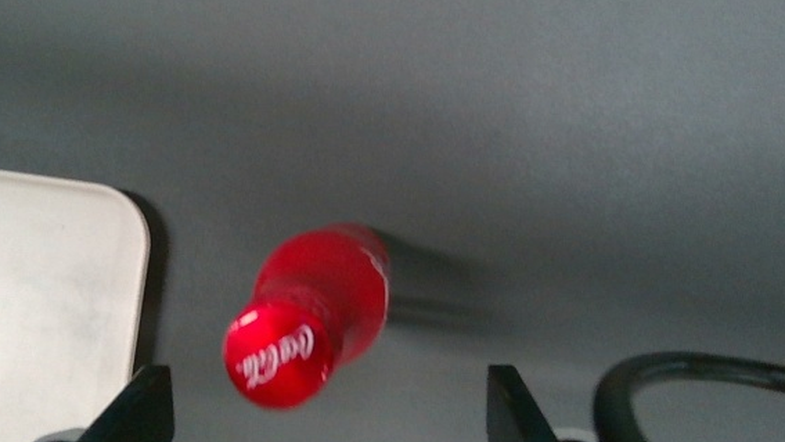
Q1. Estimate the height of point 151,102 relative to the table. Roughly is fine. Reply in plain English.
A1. It's 0.00m up.

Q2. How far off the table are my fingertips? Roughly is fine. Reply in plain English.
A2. The tips are 0.16m up.

